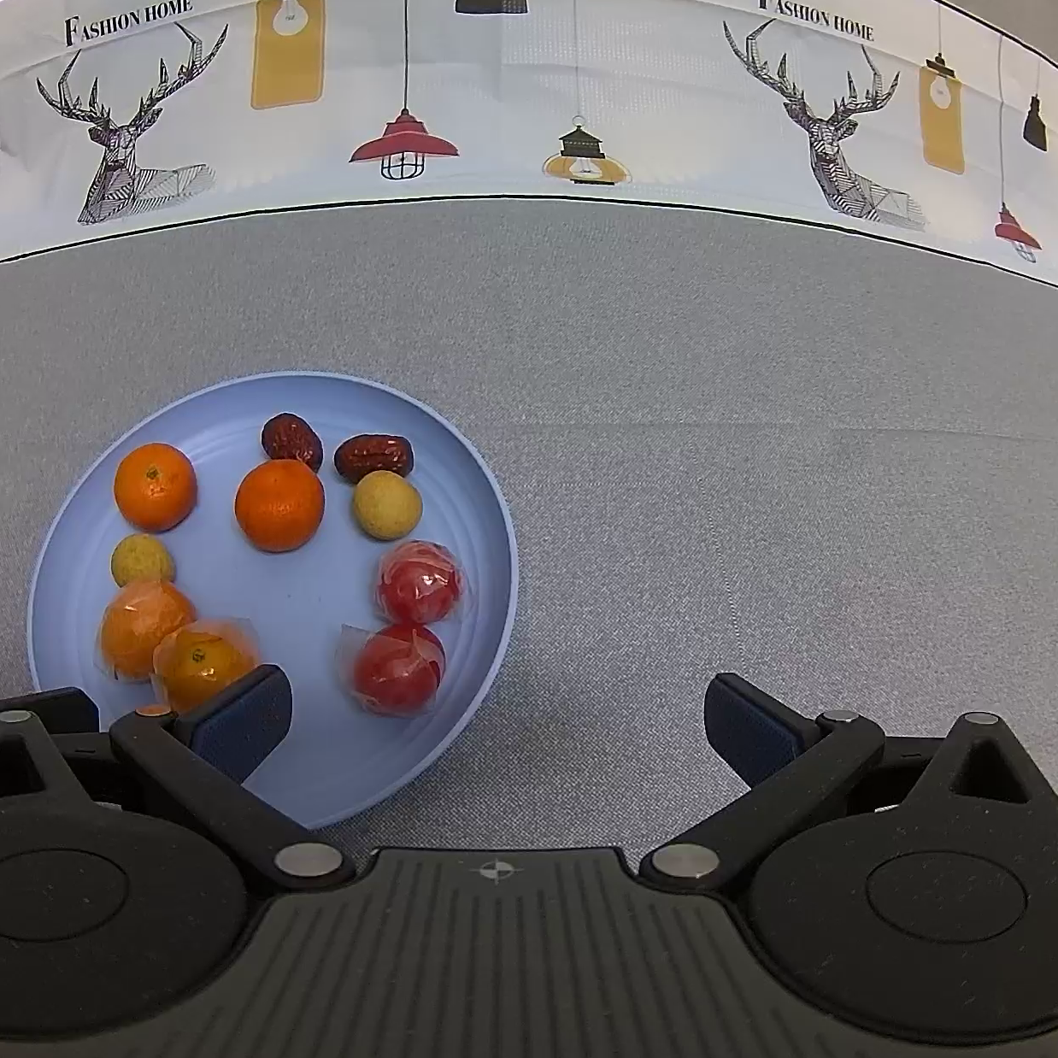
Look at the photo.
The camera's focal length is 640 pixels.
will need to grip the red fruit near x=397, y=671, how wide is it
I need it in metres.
Approximately 0.030 m.
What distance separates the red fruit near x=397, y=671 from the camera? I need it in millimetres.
It's about 202 mm away.
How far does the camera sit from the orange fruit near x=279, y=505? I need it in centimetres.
Maybe 23.7 cm.
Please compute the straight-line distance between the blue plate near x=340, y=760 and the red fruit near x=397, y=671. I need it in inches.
That's roughly 1.6 in.
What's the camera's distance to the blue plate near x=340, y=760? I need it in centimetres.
The camera is 20.8 cm from the blue plate near x=340, y=760.
